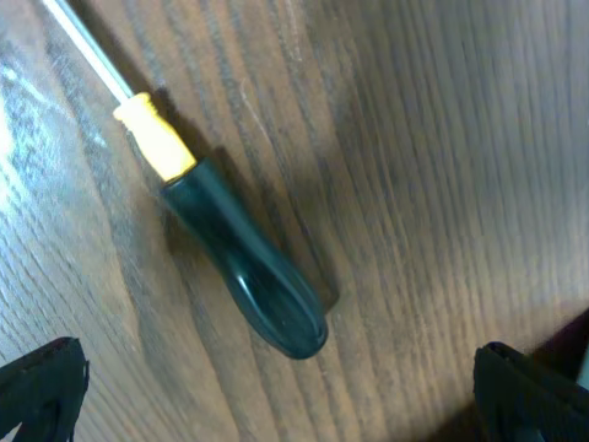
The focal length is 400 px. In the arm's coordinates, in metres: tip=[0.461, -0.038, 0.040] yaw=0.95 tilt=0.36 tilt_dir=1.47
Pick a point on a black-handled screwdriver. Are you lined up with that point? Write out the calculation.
Black-handled screwdriver: pixel (276, 300)
Spot straight below the gripper: (247, 304)
Gap right in the image ≈ 0.009 m
Gap up in the image ≈ 0.001 m
Image right, in the arm's axes = (cos(yaw), sin(yaw)) = (cos(0.95), sin(0.95)) = (0.582, 0.813)
Image up, in the arm's axes = (-sin(yaw), cos(yaw)) = (-0.813, 0.582)
Move = gap right × image right + gap up × image up = 0.009 × (0.582, 0.813) + 0.001 × (-0.813, 0.582) = (0.004, 0.008) m
Goal = tip + move = (0.461, -0.038) + (0.004, 0.008) = (0.465, -0.030) m
Length of the move = √(0.004² + 0.008²) = 0.009 m
Lined up (within 0.02 m)? 0.009 < 0.02, so yes
